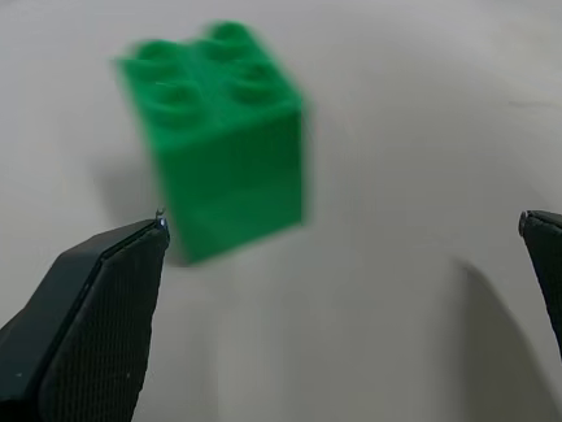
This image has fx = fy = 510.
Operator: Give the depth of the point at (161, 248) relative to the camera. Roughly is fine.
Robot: 10 centimeters
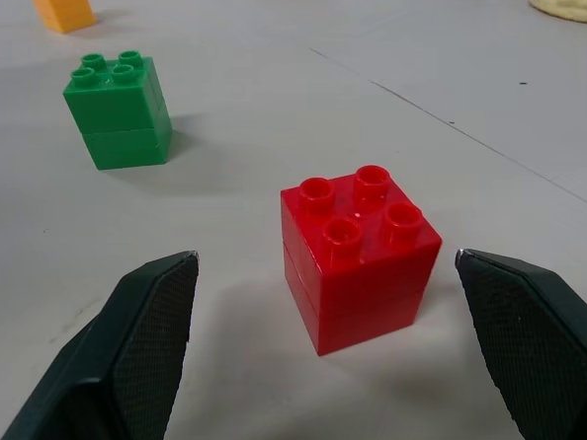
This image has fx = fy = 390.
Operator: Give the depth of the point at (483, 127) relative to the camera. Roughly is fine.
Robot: 19 centimeters
